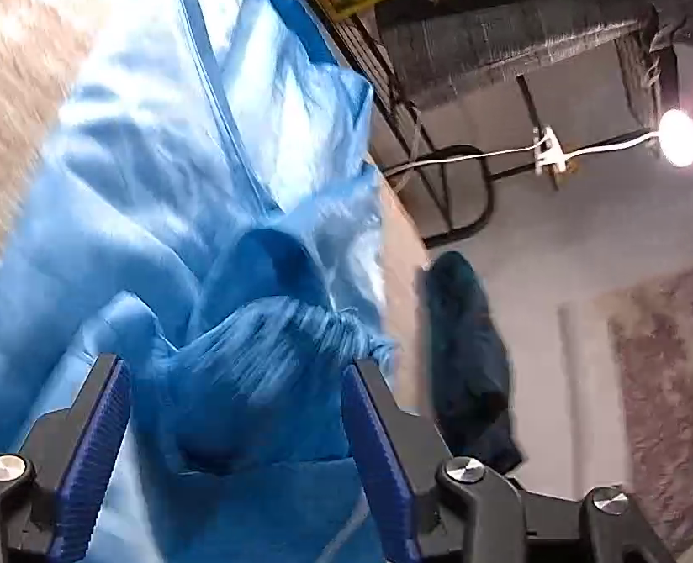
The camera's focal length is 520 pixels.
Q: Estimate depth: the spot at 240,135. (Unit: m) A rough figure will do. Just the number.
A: 0.30
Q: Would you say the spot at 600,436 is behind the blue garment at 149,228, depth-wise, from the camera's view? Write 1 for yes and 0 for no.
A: 1
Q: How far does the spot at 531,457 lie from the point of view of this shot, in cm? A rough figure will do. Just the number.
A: 130
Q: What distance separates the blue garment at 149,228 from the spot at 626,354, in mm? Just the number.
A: 1415
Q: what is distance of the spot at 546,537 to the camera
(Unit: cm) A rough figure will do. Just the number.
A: 7
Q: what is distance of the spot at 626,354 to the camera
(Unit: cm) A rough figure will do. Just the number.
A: 130
